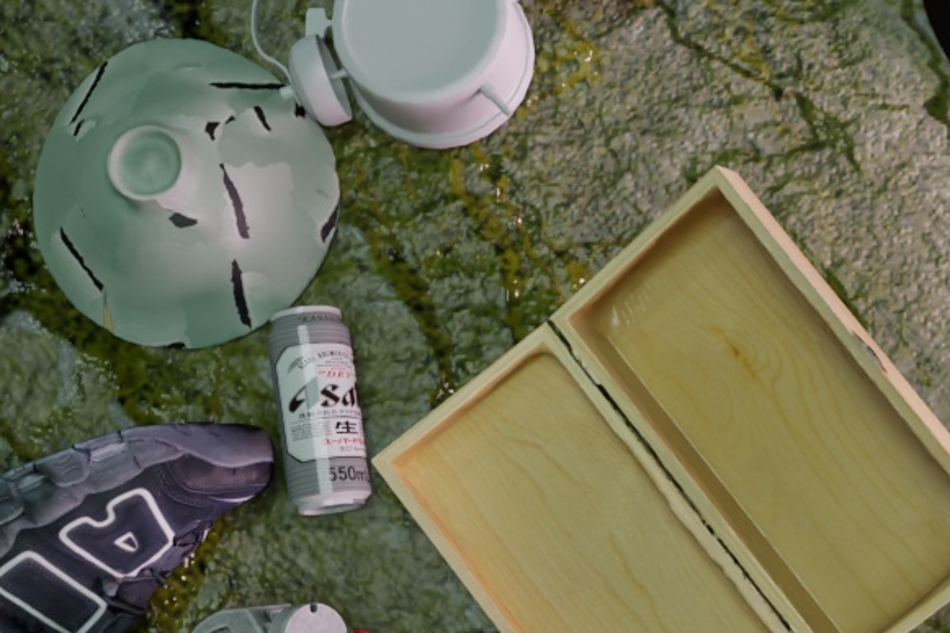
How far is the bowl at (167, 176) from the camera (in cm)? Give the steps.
Opposite edges: (188, 39), (188, 350)
Actual size ≈ 16.7 cm
Apparent size = 350 − 39 = 311 px
Focal length ≈ 1500 px
Depth = focal length × actual size ÷ apparent size = 1500 × 16.7 ÷ 311 = 80.5 cm
